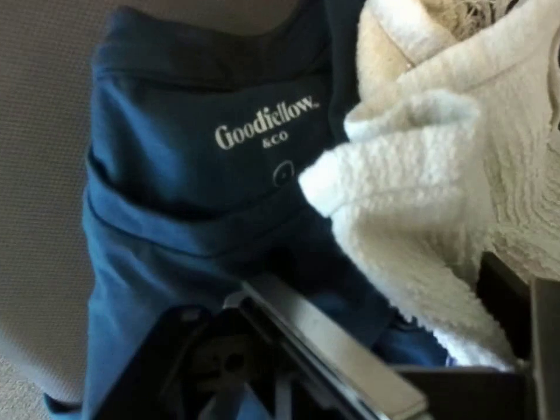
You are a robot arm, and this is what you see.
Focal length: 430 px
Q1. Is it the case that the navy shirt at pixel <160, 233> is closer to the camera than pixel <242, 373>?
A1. no

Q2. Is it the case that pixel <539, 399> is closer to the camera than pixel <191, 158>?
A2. yes

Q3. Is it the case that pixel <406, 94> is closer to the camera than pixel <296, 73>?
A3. yes

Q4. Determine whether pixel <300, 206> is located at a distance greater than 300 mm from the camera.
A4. no

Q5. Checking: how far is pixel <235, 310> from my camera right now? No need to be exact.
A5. Close to 122 mm.

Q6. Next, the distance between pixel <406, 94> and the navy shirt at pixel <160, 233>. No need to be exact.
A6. Roughly 86 mm.

